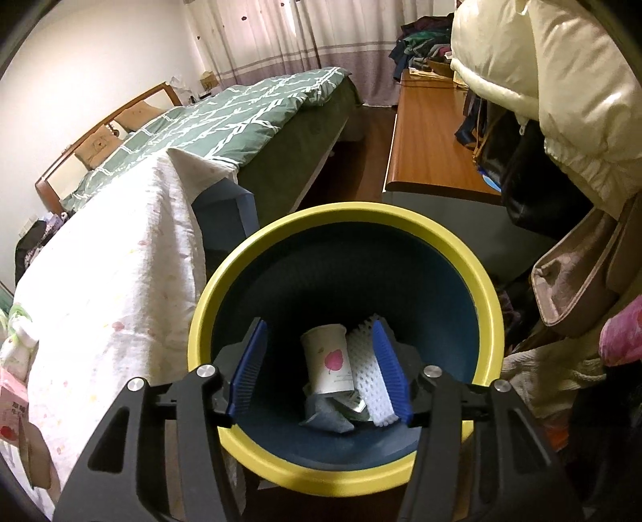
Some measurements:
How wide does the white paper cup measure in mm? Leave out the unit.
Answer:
53
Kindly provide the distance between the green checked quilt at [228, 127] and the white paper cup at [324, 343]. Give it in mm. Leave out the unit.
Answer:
955
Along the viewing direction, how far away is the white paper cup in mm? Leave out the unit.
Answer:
301
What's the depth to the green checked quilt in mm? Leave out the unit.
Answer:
869
